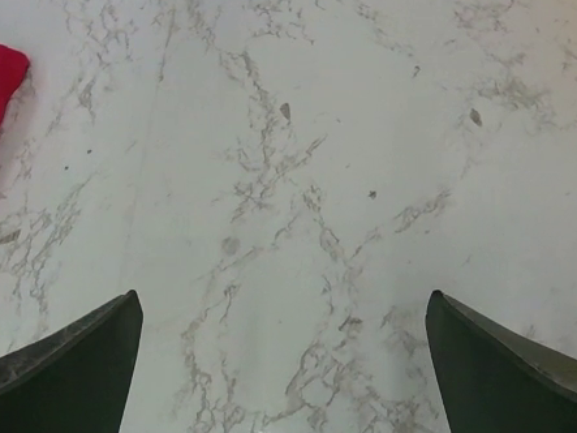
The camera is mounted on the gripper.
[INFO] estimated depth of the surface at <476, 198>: 0.296m
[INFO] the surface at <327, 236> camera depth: 0.314m
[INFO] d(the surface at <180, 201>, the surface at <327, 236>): 0.113m
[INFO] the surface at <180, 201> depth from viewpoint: 0.360m
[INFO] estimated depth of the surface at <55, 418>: 0.095m
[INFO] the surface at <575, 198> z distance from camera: 0.279m
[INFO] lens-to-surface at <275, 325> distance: 0.299m
